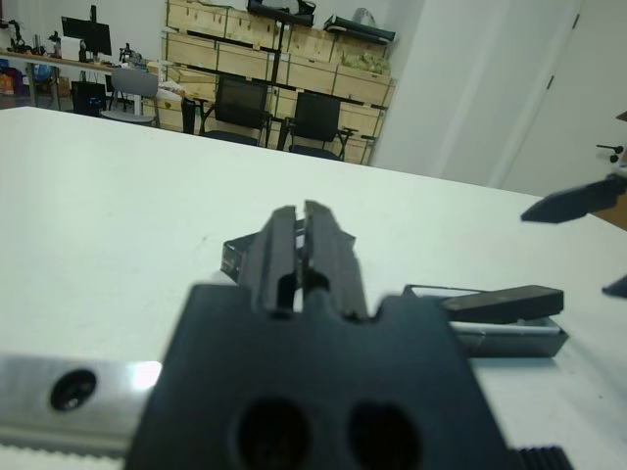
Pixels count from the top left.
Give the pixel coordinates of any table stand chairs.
(241,107)
